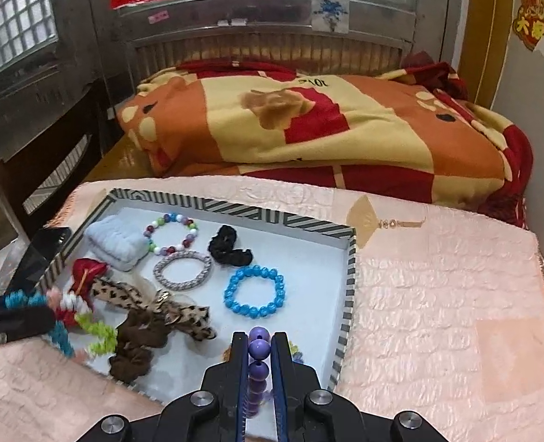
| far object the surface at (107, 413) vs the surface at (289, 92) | the surface at (289, 92) |
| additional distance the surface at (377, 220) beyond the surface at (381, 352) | 113 mm |
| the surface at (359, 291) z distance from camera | 291 mm |
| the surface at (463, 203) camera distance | 381 mm |
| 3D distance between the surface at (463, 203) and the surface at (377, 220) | 169 mm |
